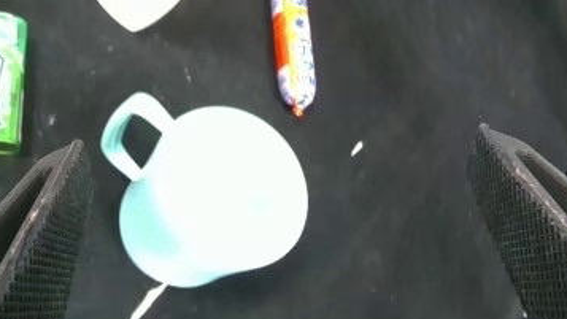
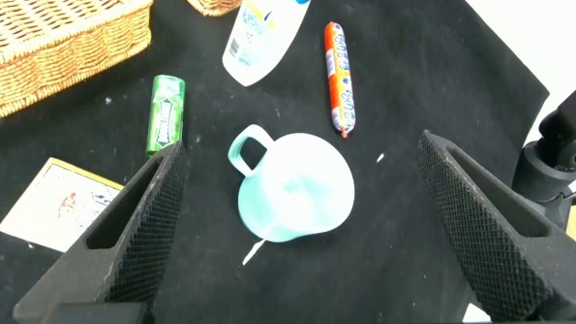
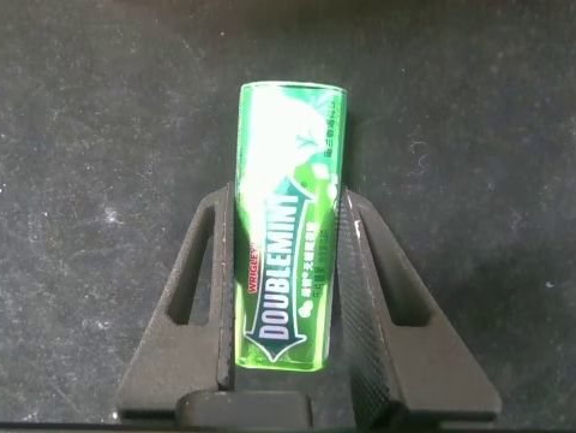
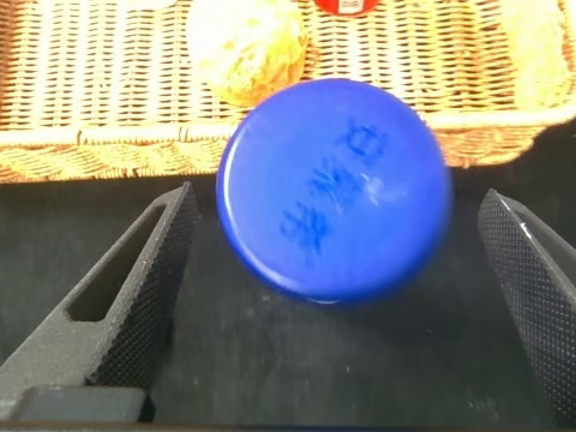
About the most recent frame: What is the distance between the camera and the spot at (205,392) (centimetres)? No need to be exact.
Roughly 24cm

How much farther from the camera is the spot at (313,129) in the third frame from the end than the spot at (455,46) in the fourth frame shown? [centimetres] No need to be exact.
10cm

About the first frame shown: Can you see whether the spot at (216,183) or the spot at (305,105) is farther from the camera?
The spot at (305,105)

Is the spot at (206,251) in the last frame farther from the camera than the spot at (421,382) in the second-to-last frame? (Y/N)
Y

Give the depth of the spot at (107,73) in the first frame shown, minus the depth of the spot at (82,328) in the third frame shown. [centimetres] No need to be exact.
20cm

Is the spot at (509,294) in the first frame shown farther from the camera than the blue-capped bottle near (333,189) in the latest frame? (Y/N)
Y

